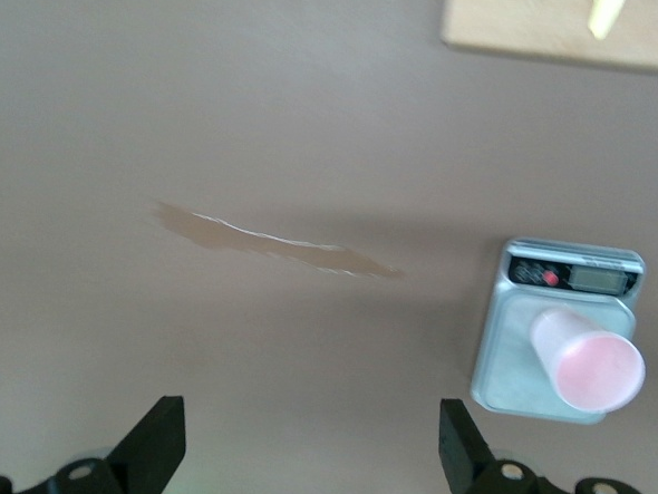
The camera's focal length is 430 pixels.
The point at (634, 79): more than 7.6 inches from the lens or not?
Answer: yes
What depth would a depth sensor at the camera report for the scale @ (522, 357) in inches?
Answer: approx. 18.1 inches
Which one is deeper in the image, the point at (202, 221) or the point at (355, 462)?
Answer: the point at (355, 462)
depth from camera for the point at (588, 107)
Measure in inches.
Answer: approx. 16.3 inches
